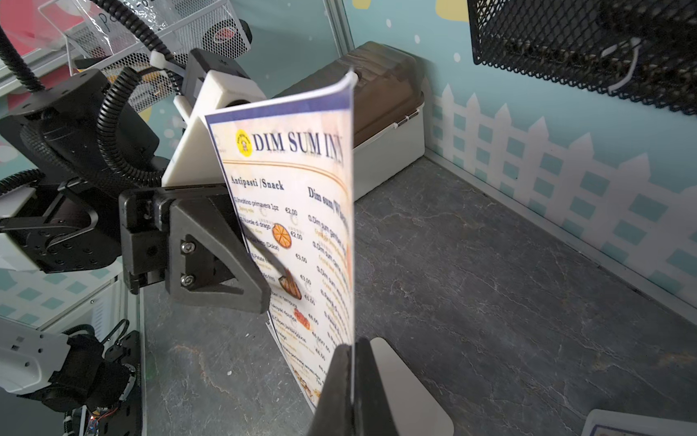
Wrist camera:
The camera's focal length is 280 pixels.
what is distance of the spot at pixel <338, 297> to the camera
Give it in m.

0.110 m.

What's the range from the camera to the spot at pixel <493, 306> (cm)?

41.9 cm.

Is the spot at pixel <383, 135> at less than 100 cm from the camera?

Yes.

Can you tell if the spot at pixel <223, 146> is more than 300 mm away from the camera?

No.

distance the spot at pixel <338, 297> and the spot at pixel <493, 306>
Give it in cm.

39.3 cm.

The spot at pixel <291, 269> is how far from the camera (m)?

0.142 m.

